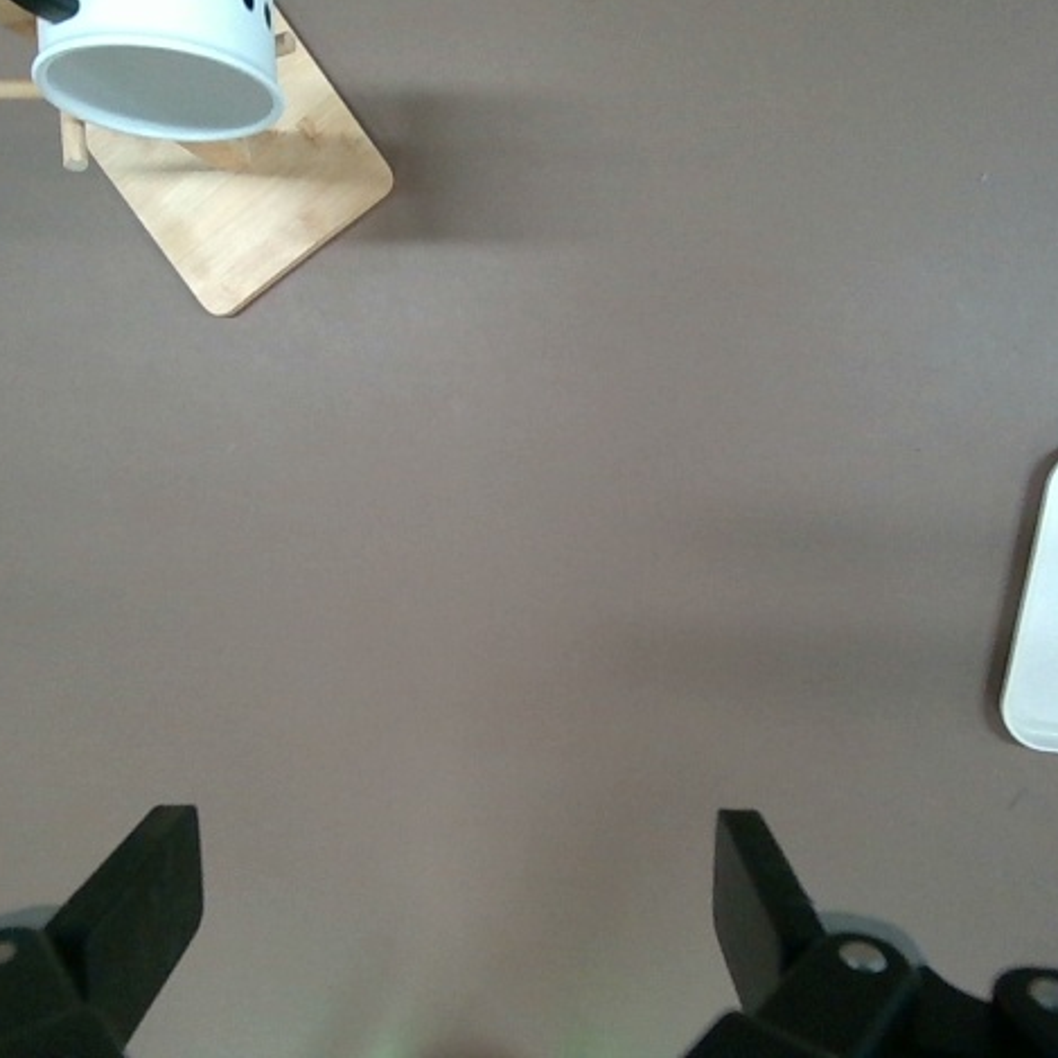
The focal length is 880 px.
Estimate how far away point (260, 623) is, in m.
0.65
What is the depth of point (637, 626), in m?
0.63
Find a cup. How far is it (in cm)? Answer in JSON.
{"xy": [156, 53], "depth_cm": 32.7}
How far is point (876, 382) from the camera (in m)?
0.60
